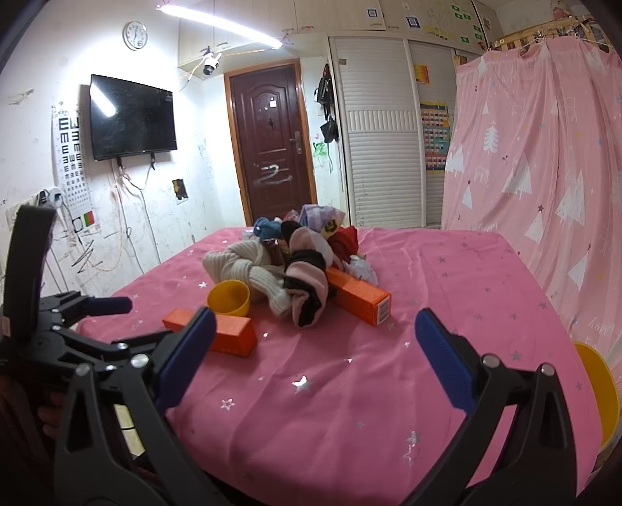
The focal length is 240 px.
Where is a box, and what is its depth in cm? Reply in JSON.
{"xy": [366, 301], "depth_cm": 19.2}
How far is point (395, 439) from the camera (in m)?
0.095
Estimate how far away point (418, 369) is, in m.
0.140
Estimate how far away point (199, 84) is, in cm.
208.1
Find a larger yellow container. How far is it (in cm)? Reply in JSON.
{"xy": [229, 297], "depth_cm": 21.9}
